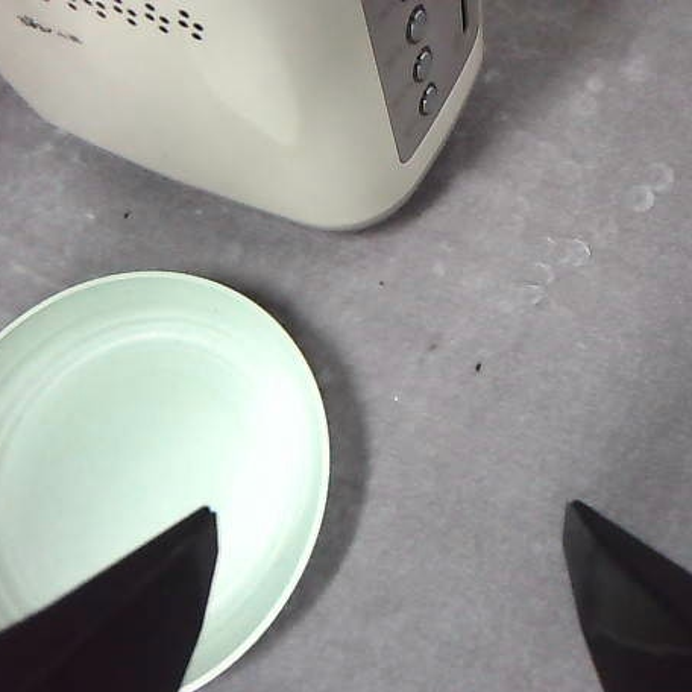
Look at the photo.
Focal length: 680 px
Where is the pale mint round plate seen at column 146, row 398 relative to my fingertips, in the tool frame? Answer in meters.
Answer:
left: 0.121 m, then down: 0.067 m, then forward: 0.205 m
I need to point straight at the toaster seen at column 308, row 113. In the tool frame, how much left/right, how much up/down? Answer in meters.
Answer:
left: 0.031 m, then up: 0.066 m
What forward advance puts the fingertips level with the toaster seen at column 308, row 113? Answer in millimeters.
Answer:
~169 mm
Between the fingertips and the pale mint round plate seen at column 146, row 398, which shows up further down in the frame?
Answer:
the fingertips
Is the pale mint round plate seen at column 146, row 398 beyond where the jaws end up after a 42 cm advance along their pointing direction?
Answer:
no
